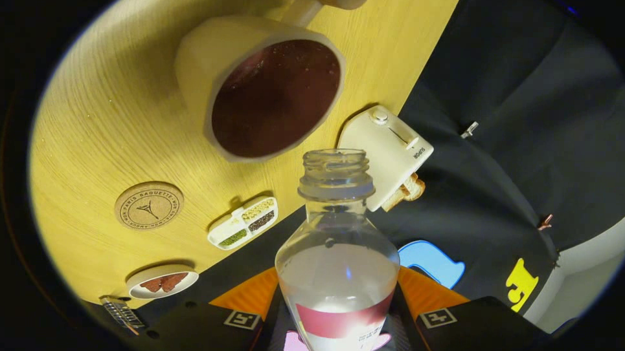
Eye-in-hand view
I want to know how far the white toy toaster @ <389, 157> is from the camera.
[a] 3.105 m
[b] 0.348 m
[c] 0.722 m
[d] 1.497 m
b
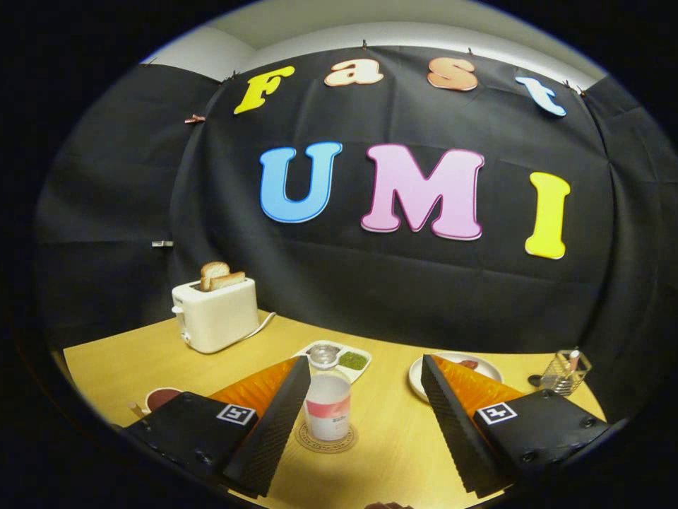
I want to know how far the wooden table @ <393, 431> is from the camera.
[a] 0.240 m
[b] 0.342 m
a
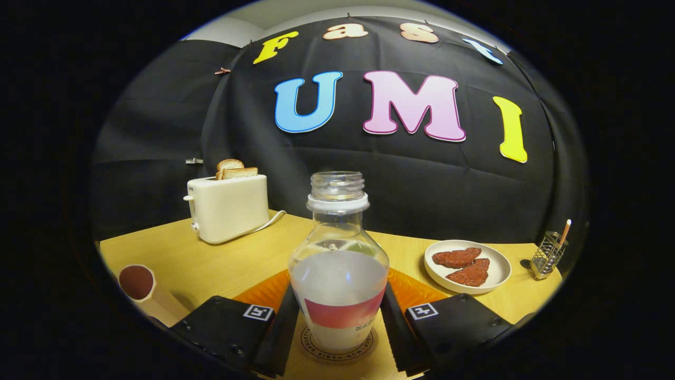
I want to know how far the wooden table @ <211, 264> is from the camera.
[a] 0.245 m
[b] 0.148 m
a
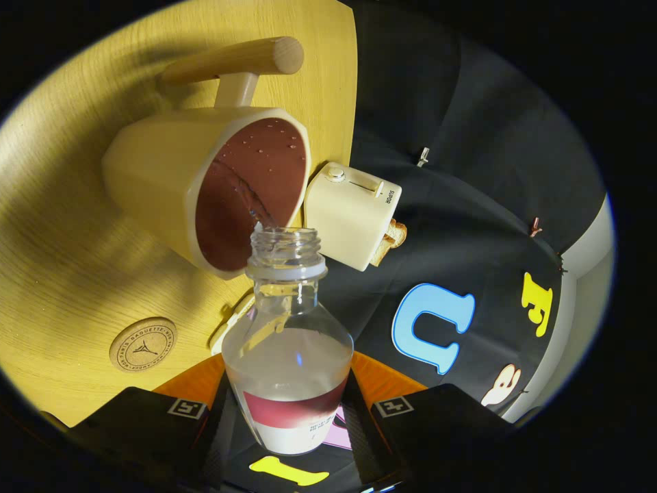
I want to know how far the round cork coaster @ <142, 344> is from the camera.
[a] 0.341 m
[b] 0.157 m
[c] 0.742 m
b
